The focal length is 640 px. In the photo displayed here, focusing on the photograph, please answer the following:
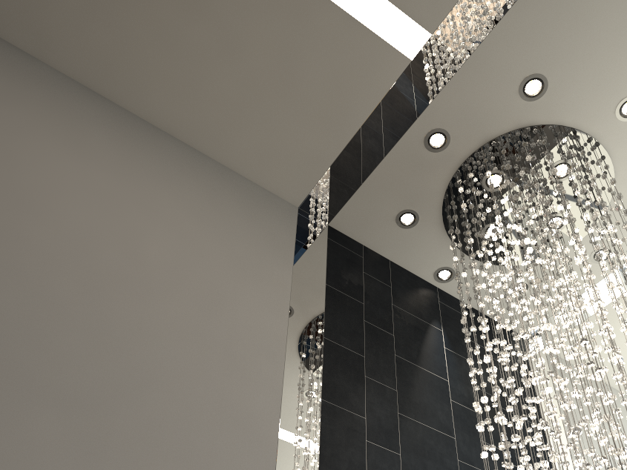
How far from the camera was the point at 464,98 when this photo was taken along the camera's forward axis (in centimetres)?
485

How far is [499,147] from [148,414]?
10.7 ft

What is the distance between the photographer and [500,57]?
184 inches

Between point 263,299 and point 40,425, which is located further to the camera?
point 263,299

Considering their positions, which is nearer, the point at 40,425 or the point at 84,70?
the point at 40,425

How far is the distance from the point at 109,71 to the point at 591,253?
4083 millimetres

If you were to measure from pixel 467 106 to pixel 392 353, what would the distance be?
6.01ft

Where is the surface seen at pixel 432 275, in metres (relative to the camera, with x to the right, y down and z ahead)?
(1.07, 0.36, 5.85)

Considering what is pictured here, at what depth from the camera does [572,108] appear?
487 cm

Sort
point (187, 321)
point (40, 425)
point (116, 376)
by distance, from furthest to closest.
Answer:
point (187, 321)
point (116, 376)
point (40, 425)

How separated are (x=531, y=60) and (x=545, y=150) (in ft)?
2.28

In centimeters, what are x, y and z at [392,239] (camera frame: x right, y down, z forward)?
(68, 4, 562)

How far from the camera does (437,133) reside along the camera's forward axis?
5.01m

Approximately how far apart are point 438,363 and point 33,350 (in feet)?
10.4

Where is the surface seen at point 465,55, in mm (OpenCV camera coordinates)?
(1005, -1144, 4672)

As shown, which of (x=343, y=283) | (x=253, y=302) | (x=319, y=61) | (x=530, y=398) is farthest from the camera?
(x=343, y=283)

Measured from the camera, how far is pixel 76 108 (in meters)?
4.66

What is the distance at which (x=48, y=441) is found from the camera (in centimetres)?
286

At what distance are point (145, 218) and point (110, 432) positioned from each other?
5.37 ft

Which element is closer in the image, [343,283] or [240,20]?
[240,20]

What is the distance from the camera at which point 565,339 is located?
160 inches

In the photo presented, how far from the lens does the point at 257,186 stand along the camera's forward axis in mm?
5317

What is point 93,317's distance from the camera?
3514mm
